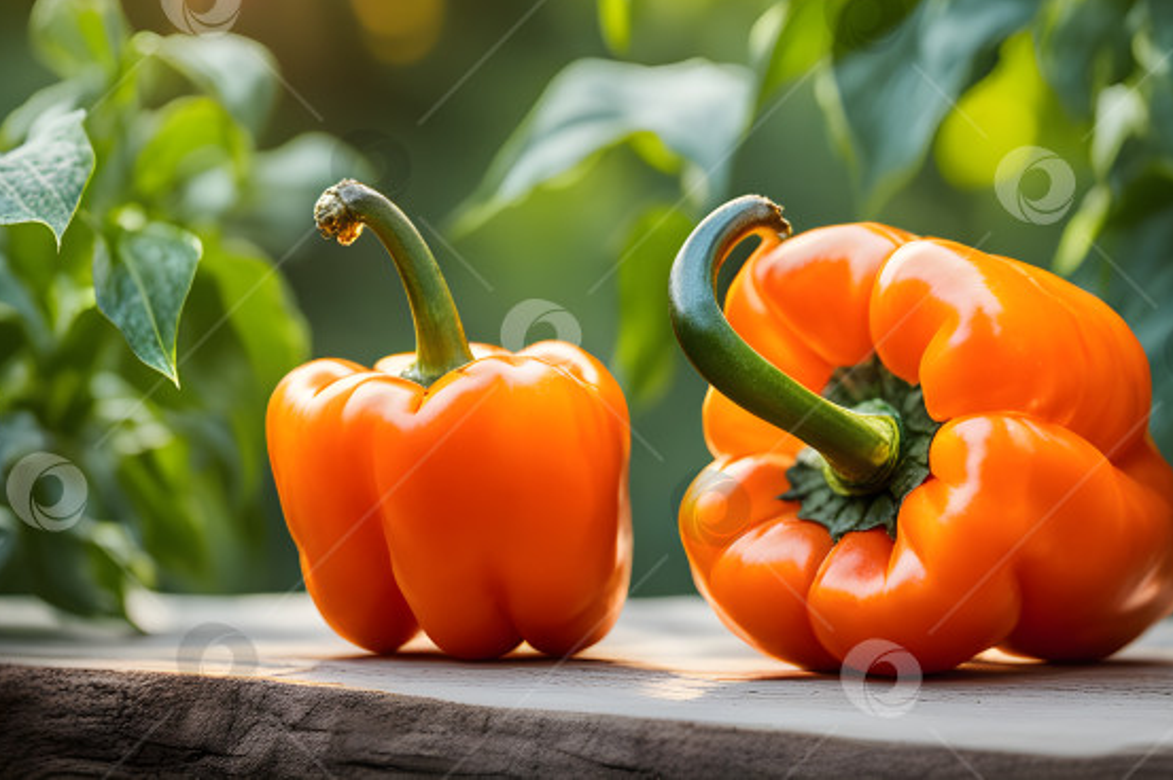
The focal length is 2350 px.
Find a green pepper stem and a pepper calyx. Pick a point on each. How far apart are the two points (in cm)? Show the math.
Green pepper stem: at (756, 374), depth: about 43.1 cm
Pepper calyx: at (900, 477), depth: about 44.5 cm
Difference across the image: about 3.5 cm
Depth difference = 44.5 - 43.1 = 1.4 cm
Total distance = sqrt(difference across the image^2 + depth difference^2) = sqrt(3.5^2 + 1.4^2) = 3.8 cm
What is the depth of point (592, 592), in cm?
46.0
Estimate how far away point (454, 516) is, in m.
0.45
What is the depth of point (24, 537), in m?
0.51
